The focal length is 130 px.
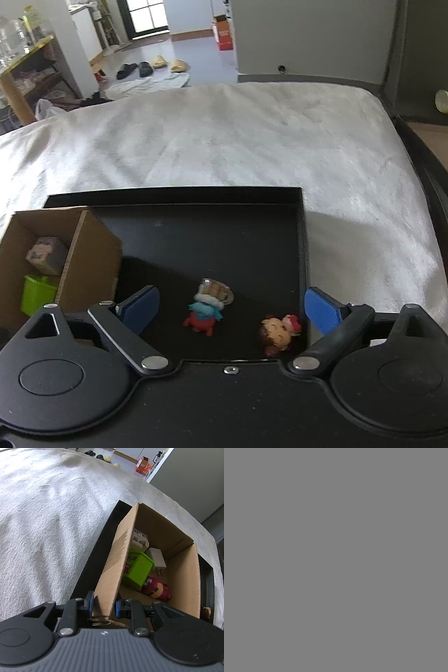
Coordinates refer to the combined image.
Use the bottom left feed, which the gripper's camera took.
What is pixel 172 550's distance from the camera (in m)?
0.268

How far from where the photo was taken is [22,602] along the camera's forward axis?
162 mm

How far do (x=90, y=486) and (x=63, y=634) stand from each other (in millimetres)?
421

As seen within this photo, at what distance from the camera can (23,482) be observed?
0.894 feet

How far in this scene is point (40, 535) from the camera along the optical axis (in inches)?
8.55

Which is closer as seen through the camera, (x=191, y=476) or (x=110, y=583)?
(x=110, y=583)

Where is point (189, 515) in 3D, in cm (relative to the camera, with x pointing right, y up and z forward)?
(41.9, 24.2, 57.1)

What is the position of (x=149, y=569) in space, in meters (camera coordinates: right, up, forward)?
(0.060, -0.015, 0.202)

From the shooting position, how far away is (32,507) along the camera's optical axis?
0.241 meters

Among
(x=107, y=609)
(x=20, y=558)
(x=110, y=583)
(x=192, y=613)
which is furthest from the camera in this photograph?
(x=20, y=558)

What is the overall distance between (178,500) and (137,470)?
3.160 feet

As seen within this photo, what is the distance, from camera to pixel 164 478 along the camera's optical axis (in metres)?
1.202

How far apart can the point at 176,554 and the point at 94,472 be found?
432mm

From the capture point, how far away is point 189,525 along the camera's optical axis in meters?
0.508

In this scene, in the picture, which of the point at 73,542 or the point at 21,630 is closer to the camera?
the point at 21,630

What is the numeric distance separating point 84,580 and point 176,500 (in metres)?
1.677

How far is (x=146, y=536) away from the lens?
0.834ft
